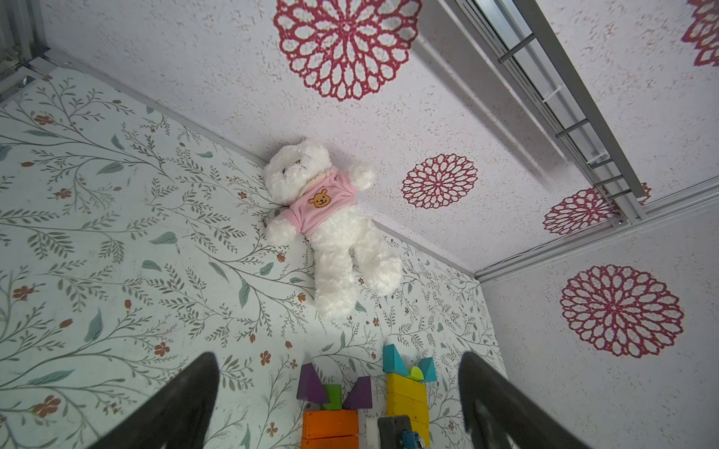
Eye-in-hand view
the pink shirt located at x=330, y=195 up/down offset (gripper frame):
7.3 cm down.
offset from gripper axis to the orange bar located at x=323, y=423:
2.6 cm to the left, 30.0 cm down.
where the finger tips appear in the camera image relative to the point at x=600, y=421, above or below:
Above.
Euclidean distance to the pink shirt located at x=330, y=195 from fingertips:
36.4 cm.
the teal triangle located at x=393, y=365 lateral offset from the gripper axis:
9.1 cm to the right.
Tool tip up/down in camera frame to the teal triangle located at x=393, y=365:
Down.
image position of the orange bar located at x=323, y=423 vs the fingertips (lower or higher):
Lower.
